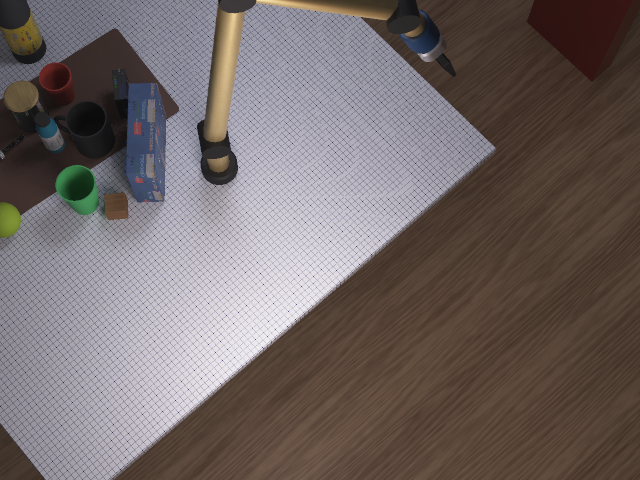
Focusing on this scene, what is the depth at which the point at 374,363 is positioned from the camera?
312.7cm

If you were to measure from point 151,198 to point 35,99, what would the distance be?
317mm

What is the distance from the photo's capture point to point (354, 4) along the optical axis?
6.089 ft

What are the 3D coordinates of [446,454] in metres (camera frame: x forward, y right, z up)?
(3.043, 0.344, -0.584)

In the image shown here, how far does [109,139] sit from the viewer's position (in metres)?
2.386

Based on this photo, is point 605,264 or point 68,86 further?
point 605,264

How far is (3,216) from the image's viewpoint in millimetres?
2299

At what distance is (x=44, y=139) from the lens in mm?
2355

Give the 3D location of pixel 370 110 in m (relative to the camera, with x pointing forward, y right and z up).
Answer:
(2.463, 0.111, 0.285)

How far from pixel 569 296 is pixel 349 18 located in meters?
1.136

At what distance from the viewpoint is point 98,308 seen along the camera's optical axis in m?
2.306

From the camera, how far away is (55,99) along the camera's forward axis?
242.4cm

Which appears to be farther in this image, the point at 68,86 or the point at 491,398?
the point at 491,398

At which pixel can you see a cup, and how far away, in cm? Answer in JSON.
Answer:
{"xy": [57, 83], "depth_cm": 245.5}

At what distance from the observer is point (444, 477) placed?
3022 mm

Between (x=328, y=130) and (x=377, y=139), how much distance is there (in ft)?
0.357

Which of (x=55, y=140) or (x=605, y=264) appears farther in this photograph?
(x=605, y=264)

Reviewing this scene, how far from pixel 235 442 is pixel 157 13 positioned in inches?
46.86

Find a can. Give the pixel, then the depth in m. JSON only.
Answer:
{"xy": [24, 104], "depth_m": 2.338}
